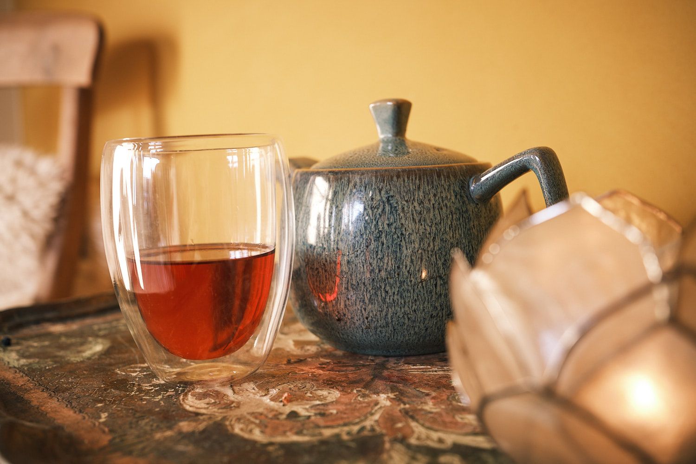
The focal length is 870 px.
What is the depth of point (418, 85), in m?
0.56
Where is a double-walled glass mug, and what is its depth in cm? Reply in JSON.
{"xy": [199, 249], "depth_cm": 40.2}
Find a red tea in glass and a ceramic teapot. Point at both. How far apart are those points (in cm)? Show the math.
Red tea in glass: at (203, 295), depth ≈ 39.5 cm
Ceramic teapot: at (395, 235), depth ≈ 40.3 cm
Gap across the image ≈ 9.2 cm
Depth gap = 40.3 - 39.5 = 0.8 cm
Total distance = √(gap across the image² + depth gap²) = √(9.2² + 0.8²) = 9.2 cm
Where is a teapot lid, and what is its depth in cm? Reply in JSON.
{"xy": [394, 144], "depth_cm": 43.3}
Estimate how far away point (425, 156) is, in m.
0.42
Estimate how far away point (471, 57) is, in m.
0.52
